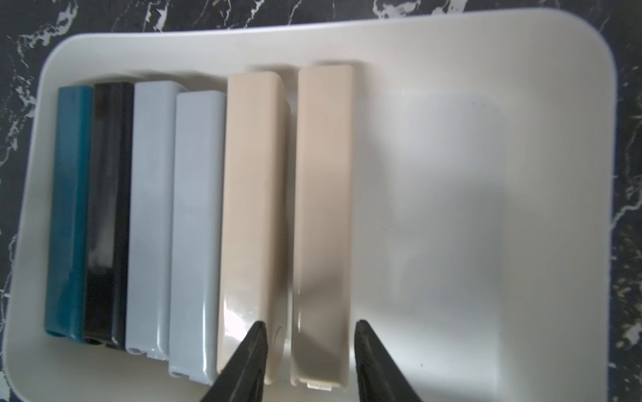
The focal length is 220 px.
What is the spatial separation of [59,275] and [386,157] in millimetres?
193

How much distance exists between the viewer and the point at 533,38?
91 millimetres

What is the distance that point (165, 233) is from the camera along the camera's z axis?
0.114 meters

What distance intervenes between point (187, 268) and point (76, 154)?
89mm

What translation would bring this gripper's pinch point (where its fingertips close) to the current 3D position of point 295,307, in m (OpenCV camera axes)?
(-0.009, -0.007, 0.005)

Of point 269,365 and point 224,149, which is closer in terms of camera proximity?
point 269,365

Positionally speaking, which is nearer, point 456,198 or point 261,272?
point 261,272

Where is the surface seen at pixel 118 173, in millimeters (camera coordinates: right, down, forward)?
(-103, -15, 119)

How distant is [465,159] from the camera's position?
0.126 meters

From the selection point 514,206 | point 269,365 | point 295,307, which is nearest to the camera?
point 269,365

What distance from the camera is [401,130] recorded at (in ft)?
0.434

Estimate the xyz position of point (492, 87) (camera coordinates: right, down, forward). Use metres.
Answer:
(0.099, -0.060, 0.125)

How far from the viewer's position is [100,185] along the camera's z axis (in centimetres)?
12.0

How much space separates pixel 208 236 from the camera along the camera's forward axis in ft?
0.358

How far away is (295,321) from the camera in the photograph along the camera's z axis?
10.0 centimetres

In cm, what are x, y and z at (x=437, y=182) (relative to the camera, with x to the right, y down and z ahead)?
(7.0, -1.1, 12.7)

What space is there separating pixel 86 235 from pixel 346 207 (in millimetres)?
145

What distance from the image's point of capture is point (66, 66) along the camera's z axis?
0.418 ft

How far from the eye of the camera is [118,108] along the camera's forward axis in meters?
0.119

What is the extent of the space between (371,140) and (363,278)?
0.076 m

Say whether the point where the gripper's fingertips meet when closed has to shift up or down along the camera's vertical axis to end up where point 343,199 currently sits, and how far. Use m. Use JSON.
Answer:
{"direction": "up", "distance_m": 0.052}

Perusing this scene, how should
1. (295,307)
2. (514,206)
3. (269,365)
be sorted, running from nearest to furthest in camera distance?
(269,365)
(295,307)
(514,206)

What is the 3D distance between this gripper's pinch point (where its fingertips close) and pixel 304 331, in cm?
0.6

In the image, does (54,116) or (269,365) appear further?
(54,116)

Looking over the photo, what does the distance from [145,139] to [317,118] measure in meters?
0.090

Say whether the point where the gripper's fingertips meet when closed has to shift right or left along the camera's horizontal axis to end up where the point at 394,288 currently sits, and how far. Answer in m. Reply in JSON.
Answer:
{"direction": "right", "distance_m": 0.045}
